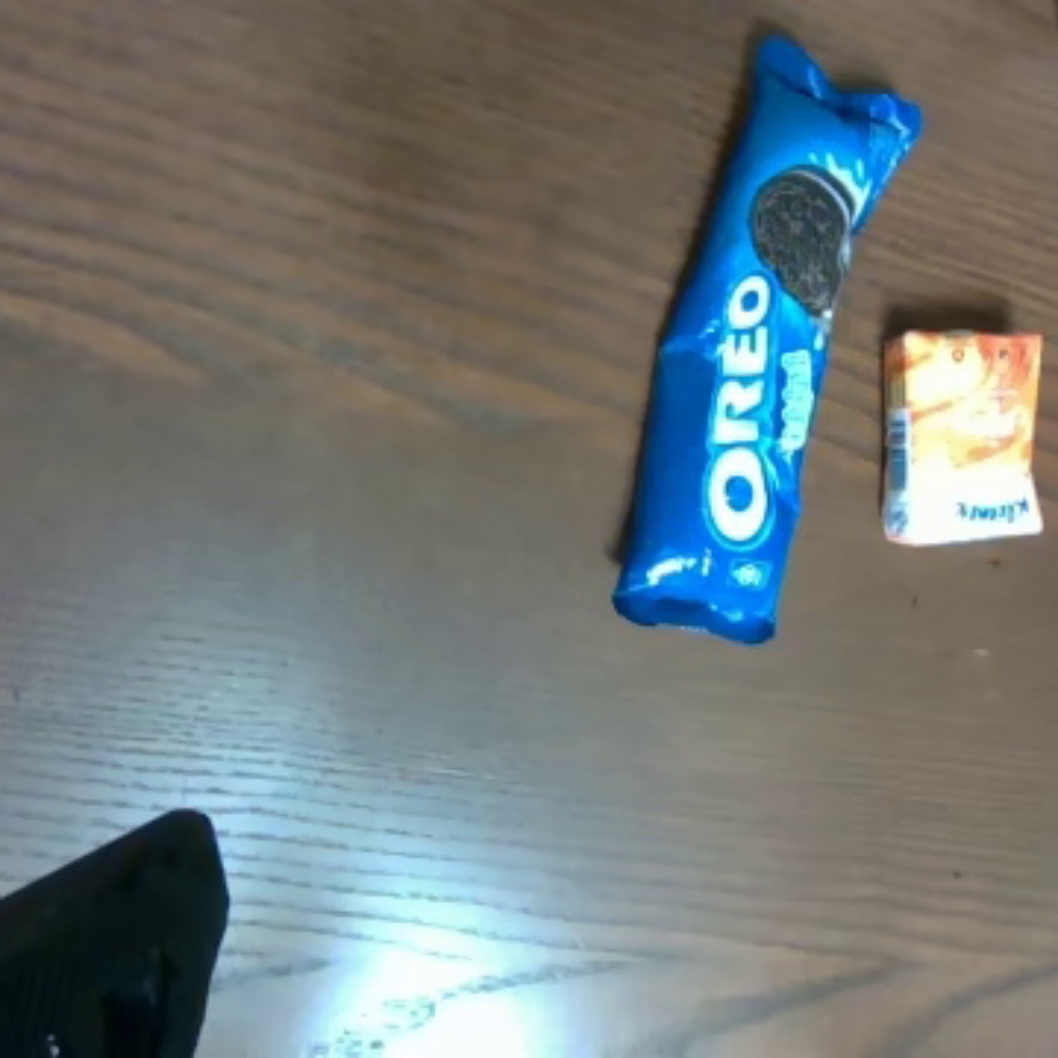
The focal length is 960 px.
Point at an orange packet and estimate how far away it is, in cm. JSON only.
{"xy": [962, 377], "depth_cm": 33.1}
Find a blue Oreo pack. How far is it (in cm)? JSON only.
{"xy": [830, 136], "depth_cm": 31.2}
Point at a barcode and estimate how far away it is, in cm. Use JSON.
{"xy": [894, 415], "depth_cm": 33.8}
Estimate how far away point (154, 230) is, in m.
0.284
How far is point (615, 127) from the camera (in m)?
0.320
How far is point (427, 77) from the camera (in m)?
0.302
